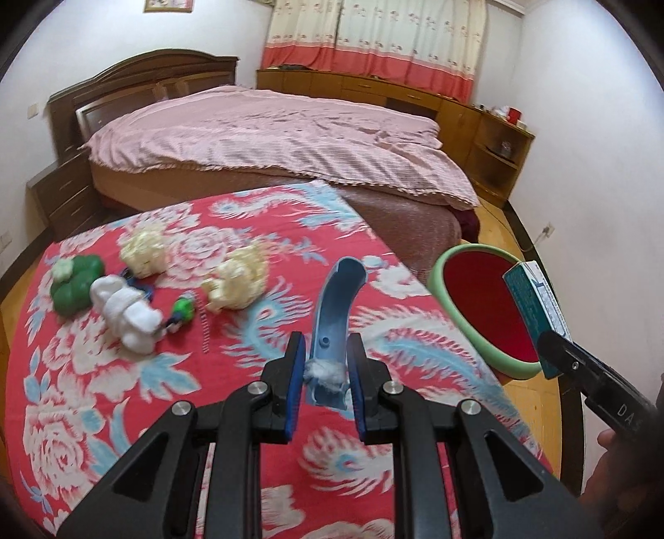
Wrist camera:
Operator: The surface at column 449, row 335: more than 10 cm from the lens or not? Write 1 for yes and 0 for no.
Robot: 1
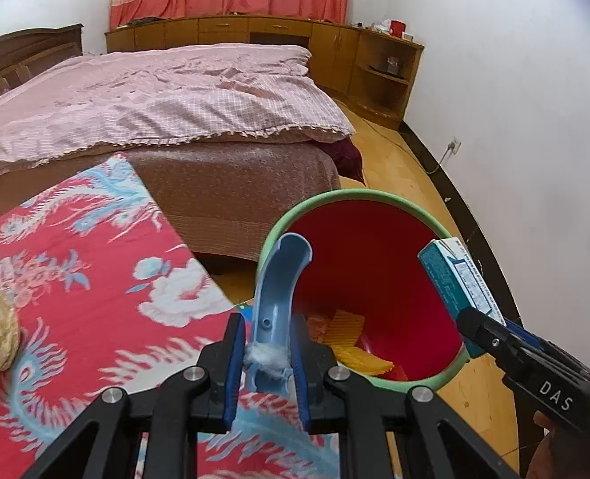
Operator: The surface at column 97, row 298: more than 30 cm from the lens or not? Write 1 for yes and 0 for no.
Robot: 0
